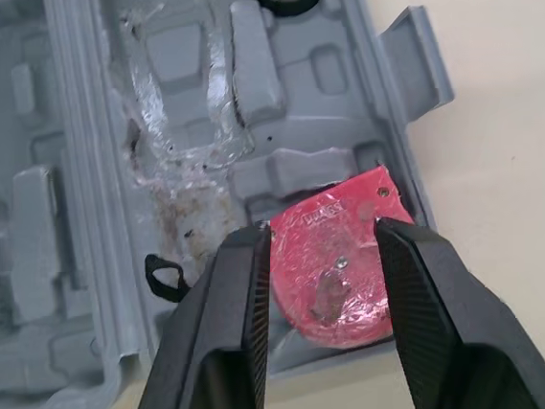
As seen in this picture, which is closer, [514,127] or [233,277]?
[233,277]

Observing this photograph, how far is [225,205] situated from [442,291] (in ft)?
0.377

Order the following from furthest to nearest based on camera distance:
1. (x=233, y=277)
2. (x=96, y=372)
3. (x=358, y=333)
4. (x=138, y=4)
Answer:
(x=138, y=4) → (x=96, y=372) → (x=358, y=333) → (x=233, y=277)

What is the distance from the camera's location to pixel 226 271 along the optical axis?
7.3cm

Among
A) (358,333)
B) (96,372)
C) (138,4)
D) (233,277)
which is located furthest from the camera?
(138,4)

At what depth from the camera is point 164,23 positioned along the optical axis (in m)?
0.182

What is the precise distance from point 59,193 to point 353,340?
0.139 metres

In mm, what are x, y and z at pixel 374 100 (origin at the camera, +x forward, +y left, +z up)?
(157, -43, 44)

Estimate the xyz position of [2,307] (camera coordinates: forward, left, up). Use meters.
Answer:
(0.165, 0.116, -0.044)

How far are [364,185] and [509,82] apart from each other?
3.68 inches

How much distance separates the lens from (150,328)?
0.510 ft

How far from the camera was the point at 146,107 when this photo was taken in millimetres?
177

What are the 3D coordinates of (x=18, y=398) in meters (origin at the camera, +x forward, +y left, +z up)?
(0.161, 0.105, -0.081)

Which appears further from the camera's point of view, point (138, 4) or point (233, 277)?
point (138, 4)

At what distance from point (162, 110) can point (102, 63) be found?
0.034m

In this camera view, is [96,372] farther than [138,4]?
No

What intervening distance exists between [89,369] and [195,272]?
0.195 feet

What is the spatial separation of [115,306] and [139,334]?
0.015 metres

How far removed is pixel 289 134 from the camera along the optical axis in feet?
0.544

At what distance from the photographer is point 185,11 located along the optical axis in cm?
18.2

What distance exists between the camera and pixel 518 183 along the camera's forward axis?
16.6 cm

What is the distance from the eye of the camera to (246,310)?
0.064 meters

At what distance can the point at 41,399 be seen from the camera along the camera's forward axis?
15.7 cm
